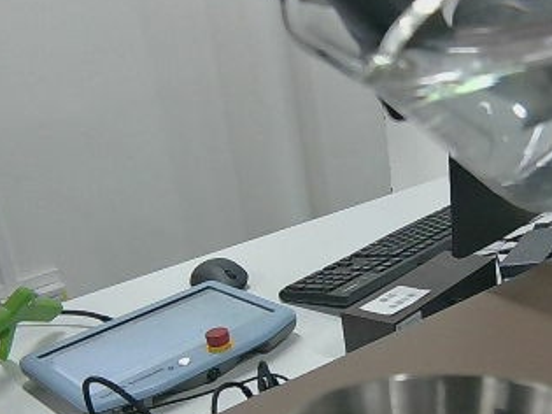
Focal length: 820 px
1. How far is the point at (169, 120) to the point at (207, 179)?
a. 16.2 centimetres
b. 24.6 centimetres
b. 24.6 centimetres
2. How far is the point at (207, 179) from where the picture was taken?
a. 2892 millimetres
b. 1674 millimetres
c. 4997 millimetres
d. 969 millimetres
a. 2892 millimetres
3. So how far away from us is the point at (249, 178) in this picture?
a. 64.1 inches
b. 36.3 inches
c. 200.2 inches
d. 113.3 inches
d. 113.3 inches
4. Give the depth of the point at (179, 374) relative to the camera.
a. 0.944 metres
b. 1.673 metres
a. 0.944 metres
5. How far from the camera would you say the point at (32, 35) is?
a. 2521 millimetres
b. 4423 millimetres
a. 2521 millimetres
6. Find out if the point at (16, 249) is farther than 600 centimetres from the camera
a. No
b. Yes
a. No
